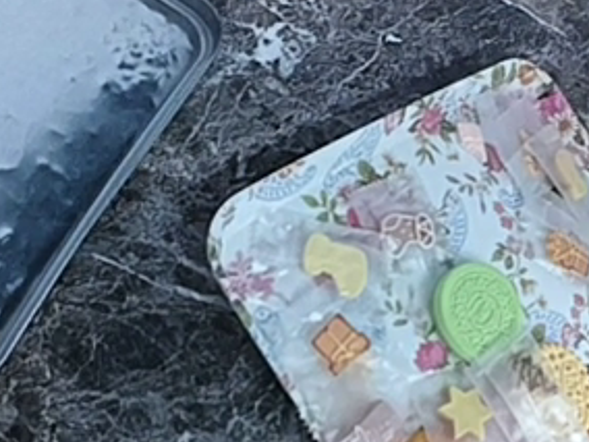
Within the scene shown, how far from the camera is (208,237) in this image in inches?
9.94

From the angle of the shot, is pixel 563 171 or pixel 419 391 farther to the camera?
pixel 563 171

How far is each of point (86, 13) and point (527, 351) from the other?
9.14 inches

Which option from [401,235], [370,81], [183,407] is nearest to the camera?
[183,407]

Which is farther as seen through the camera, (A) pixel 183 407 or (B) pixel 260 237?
(B) pixel 260 237

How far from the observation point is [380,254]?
0.28 m

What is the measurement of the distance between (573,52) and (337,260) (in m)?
0.22

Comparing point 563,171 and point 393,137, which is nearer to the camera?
point 393,137

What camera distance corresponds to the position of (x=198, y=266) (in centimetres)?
26.2

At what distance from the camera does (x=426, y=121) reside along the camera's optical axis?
317 millimetres

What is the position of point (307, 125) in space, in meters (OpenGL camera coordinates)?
(0.006, 0.041, -0.302)

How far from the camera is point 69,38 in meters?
0.27

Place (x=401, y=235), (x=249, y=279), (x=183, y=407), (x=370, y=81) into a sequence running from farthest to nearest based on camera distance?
(x=370, y=81) → (x=401, y=235) → (x=249, y=279) → (x=183, y=407)

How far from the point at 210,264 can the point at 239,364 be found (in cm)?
3.8

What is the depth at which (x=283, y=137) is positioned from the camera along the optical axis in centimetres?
29.5

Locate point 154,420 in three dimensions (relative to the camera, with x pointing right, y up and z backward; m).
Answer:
(-0.049, -0.068, -0.237)

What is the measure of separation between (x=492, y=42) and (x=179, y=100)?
180mm

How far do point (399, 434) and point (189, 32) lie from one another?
18.4cm

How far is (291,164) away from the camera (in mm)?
272

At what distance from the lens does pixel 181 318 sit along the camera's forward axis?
25.3cm

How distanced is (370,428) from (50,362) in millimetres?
118

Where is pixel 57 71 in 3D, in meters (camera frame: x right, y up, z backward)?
(-0.093, 0.059, -0.265)

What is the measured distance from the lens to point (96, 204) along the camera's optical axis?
0.827 ft
